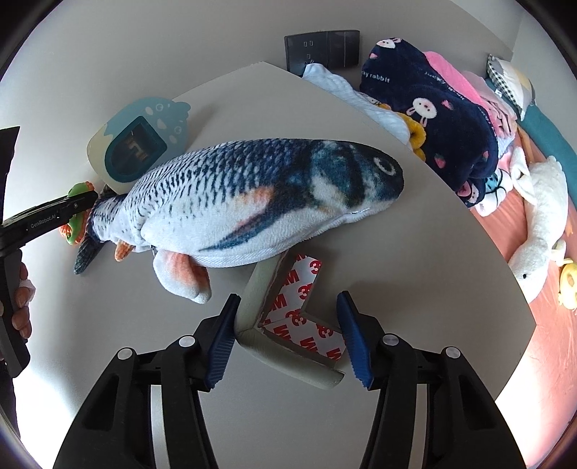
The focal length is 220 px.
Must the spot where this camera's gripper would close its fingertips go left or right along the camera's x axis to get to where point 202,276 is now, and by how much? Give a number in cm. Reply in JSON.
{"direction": "left", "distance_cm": 4.4}

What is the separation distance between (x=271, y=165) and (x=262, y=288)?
5.7 centimetres

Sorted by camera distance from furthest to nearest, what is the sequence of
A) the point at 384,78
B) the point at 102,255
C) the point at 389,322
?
the point at 384,78 > the point at 102,255 > the point at 389,322

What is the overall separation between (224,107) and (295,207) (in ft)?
0.660

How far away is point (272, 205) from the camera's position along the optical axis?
0.286 ft

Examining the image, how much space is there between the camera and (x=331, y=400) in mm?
102

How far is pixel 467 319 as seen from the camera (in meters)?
0.111

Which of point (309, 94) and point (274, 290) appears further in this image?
point (309, 94)

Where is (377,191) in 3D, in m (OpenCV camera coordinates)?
(0.040, -0.024, 0.093)

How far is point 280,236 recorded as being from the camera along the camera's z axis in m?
0.092

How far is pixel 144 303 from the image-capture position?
0.427 feet

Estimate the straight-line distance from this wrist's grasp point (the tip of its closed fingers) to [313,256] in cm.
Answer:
3.2

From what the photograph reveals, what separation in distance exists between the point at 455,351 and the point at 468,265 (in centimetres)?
9.9

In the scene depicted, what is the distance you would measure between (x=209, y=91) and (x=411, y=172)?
0.872 feet

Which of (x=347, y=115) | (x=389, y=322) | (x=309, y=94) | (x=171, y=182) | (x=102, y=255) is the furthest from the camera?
(x=309, y=94)

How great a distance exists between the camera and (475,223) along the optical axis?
0.137 m

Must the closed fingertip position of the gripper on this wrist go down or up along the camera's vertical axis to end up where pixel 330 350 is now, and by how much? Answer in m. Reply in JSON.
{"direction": "down", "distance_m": 0.020}

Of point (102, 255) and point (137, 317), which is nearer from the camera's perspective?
point (137, 317)

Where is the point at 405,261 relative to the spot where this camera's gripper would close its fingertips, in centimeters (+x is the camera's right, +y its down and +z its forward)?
(7.5, -2.4, 0.2)

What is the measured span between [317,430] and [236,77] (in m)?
0.390

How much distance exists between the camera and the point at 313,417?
0.325ft

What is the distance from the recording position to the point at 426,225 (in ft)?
0.459

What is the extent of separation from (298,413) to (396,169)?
0.146 metres

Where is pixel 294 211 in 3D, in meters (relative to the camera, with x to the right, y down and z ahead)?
(0.002, -0.012, 0.089)

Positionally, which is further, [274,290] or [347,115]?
[347,115]

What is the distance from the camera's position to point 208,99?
0.733 ft

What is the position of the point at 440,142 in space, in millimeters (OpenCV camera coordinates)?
(226, -149, 248)
